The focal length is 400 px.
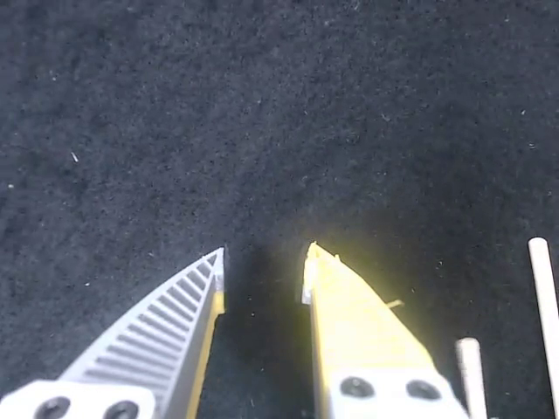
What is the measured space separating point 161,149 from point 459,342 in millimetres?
128

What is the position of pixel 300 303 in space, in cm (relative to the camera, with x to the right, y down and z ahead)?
(1.1, 3.5, 14.1)

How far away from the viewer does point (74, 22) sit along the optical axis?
13.5cm

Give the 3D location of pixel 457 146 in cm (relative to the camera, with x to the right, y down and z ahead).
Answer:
(6.9, -2.2, 14.8)

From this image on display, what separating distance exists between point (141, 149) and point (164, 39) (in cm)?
3.9

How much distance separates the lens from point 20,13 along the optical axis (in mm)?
133

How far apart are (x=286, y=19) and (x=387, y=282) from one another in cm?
10.1

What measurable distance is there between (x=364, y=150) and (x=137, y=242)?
8.7cm

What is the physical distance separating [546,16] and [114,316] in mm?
196

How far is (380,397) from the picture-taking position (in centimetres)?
7.4

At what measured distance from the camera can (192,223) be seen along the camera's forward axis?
0.14 m

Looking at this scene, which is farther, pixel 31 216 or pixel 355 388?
pixel 31 216

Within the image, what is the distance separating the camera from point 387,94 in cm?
14.6

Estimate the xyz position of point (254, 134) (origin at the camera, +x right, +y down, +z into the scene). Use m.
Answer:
(-0.005, -0.025, 0.141)

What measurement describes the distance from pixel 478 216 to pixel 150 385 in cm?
12.8

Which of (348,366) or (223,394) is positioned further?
(223,394)

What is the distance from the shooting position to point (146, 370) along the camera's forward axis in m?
0.07

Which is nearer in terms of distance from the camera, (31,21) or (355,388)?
(355,388)

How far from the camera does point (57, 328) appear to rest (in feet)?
0.44

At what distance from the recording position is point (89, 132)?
0.446 ft

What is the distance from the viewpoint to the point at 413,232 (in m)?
0.15
